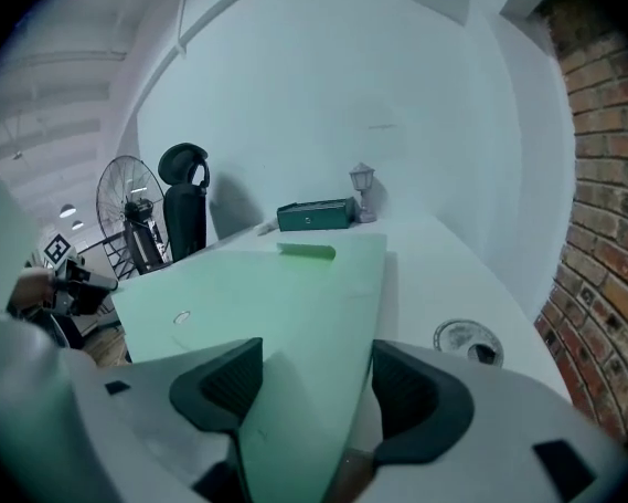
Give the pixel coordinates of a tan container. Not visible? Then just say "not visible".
not visible
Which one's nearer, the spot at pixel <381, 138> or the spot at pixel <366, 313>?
The spot at pixel <366, 313> is nearer the lens.
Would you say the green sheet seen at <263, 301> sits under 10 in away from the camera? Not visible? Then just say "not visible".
yes
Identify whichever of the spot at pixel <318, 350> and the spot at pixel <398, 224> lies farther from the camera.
Farther: the spot at pixel <398, 224>
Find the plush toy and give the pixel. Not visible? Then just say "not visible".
not visible
